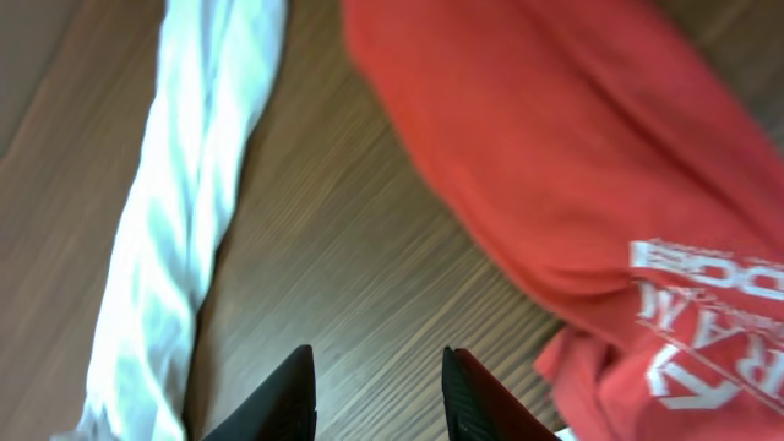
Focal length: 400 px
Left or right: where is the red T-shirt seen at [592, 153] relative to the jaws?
Right
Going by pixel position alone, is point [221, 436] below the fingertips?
Yes
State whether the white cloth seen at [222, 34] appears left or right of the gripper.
Left
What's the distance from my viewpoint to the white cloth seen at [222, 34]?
33.3 centimetres
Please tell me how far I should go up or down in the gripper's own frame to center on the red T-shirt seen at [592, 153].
Up by 1.4 centimetres
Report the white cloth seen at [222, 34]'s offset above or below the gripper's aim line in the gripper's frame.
Up by 7.5 centimetres
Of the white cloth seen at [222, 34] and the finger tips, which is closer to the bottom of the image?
The finger tips
